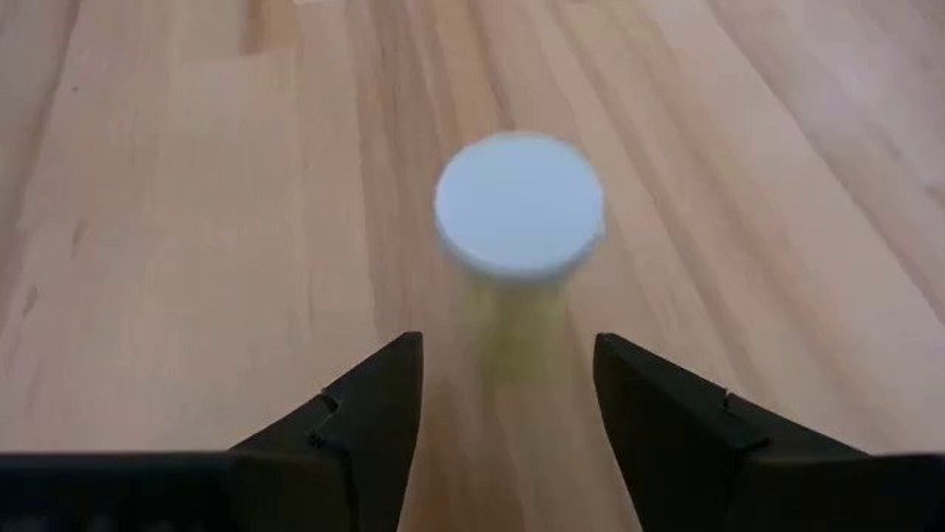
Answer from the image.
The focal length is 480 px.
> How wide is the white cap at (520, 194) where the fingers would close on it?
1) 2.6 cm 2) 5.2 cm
1) 2.6 cm
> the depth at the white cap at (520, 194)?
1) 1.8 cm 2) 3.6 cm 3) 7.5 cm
3) 7.5 cm
